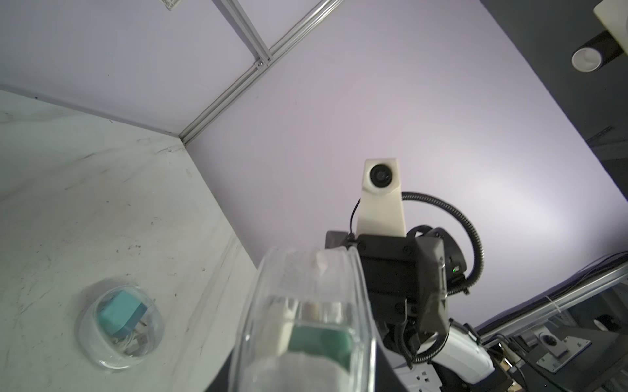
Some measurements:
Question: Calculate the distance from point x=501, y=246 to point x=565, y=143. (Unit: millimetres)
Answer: 301 mm

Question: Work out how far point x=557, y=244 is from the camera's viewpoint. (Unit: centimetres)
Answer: 60.5 cm

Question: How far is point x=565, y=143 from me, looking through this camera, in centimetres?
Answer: 58.9 cm

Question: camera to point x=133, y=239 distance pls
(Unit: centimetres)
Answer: 41.5 cm

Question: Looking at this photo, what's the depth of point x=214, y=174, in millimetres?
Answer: 794 mm

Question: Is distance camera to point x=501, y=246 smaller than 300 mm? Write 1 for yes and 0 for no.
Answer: 0

